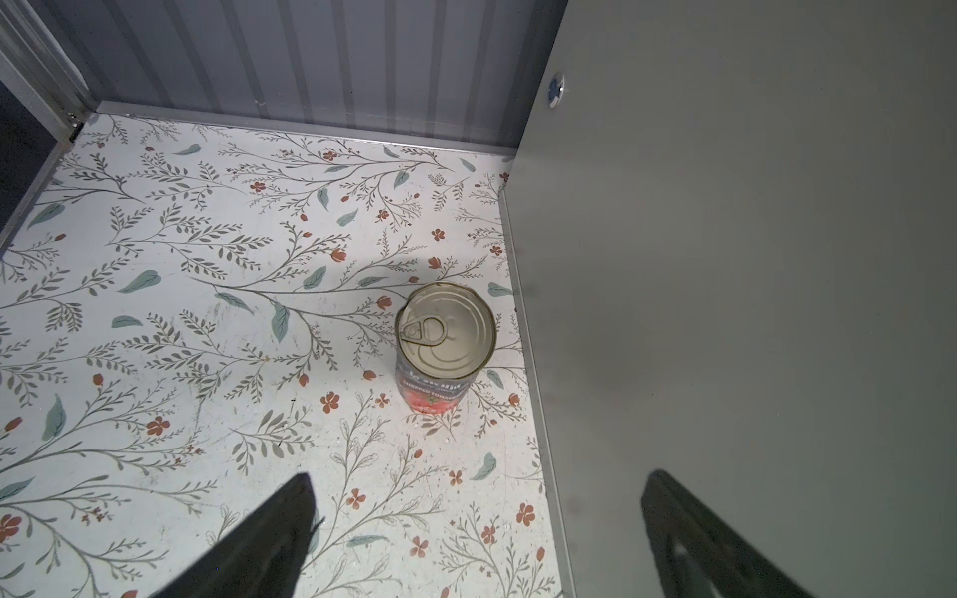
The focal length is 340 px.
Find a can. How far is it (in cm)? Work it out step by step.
Pixel: (446, 320)
Endpoints: (397, 348), (494, 347)
Size in the image = √((494 - 397)² + (348 - 347)²) = 97 px
True size ≈ 7.0 cm
Depth = focal length × true size / size in the image = 340 × 7.0 / 97 = 24.5 cm
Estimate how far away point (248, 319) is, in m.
0.321
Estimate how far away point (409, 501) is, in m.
0.282
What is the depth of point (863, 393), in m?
0.103
